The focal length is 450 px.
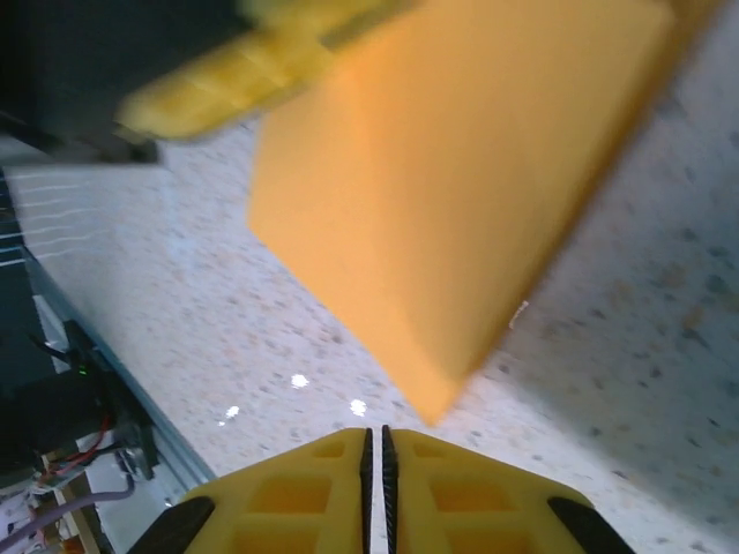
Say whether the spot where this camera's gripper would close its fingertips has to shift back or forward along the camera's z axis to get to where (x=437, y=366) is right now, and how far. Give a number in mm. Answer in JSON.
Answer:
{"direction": "forward", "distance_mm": 24}

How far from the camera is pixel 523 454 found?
0.105 m

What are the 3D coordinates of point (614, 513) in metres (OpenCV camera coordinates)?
(0.050, 0.048, 0.092)

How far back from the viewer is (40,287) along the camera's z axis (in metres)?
0.580

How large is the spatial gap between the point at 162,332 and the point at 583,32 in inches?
10.37

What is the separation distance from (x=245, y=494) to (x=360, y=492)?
0.053ft

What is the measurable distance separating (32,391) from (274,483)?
0.406 m

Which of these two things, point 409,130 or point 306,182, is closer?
point 409,130

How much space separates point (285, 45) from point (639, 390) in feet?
0.296

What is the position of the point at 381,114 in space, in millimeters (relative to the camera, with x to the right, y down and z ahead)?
(2, -40, 107)

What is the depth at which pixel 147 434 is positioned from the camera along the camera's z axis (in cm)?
35.6

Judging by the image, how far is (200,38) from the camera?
6.6cm

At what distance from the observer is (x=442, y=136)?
9.6 centimetres

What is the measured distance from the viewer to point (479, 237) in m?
0.097

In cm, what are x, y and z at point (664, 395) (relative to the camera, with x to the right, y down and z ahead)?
(5.2, 2.0, 7.9)

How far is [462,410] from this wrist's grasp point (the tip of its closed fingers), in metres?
0.031

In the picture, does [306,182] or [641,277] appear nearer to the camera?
[641,277]

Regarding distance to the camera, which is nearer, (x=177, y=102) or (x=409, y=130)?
(x=177, y=102)

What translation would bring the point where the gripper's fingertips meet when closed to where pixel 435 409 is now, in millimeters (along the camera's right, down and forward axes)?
(16, 0, 28)

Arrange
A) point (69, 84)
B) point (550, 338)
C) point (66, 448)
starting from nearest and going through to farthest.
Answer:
point (69, 84) → point (550, 338) → point (66, 448)

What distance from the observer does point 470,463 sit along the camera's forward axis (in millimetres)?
71

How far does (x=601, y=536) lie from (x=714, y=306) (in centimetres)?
4.1

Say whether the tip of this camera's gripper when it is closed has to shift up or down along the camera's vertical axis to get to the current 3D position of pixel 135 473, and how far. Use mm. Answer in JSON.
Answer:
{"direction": "down", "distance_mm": 148}

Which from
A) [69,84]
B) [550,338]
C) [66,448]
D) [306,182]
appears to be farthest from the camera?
[66,448]

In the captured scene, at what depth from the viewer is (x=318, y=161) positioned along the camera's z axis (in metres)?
0.128

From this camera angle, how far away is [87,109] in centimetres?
6.8

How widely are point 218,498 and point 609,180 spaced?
0.258ft
